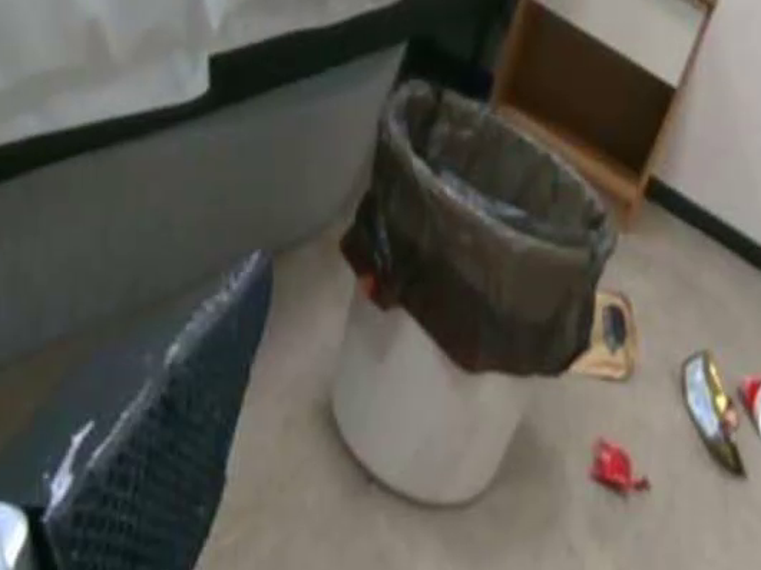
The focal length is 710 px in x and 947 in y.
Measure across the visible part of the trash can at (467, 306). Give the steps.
True size ≈ 23.2 cm
Edge pixels: (354, 270), (586, 345)
Size in the image = sqrt((586 - 354)^2 + (345 - 270)^2) = 244 px
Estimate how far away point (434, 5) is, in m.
1.238
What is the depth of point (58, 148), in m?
0.539
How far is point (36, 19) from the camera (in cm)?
39.0
